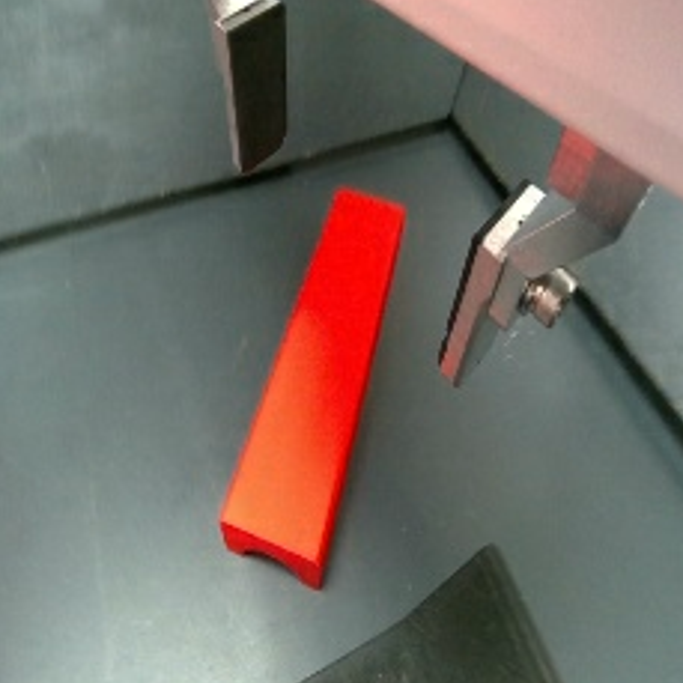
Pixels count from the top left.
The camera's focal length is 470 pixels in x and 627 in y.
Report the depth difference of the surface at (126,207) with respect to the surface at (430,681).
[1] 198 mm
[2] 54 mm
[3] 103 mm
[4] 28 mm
[3]
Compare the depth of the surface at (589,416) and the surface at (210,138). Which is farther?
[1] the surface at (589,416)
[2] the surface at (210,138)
[2]
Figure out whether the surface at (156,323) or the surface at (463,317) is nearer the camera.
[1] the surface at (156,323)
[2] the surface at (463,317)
[2]
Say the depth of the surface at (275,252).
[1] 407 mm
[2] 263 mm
[2]
